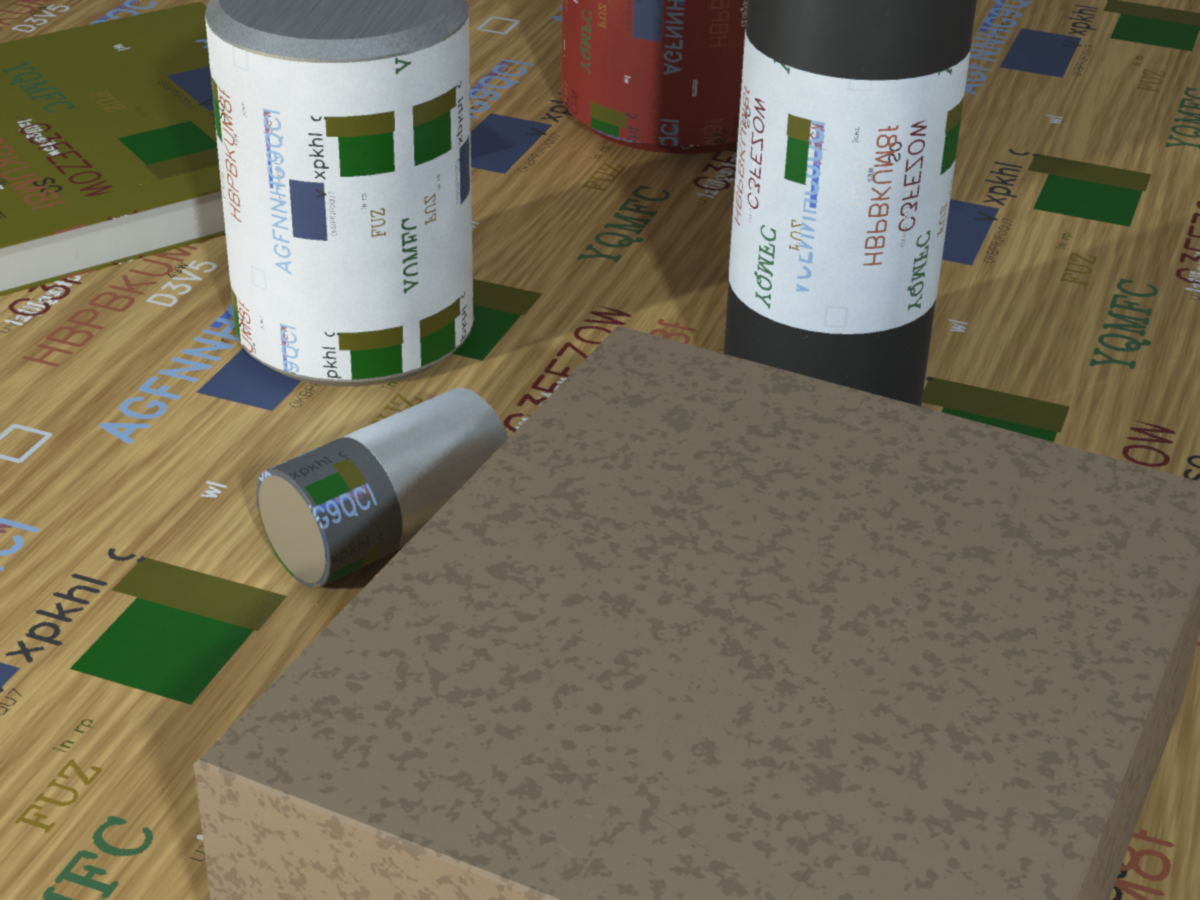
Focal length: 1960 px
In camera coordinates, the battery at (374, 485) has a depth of 498 millimetres.
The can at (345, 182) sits 547 millimetres from the camera.
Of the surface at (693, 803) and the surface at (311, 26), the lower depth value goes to the surface at (693, 803).
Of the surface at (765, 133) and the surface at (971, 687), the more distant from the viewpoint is the surface at (765, 133).
